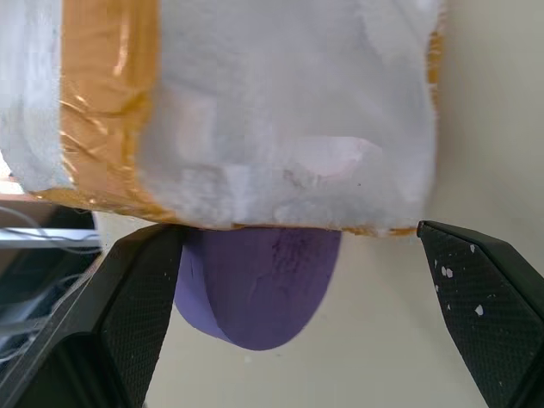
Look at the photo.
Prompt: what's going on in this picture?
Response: a gripper's two black fingers are spread over a pale surface, with a rounded purple piece between them and a whitish, tape-wrapped package right up close.

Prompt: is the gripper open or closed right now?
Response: it's open, with its two black fingers spread wide apart.

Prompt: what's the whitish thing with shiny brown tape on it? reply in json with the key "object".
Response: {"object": "taped package"}

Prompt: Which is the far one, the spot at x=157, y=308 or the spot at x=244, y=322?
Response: the spot at x=244, y=322

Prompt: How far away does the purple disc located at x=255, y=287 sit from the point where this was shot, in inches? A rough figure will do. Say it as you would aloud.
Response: four inches

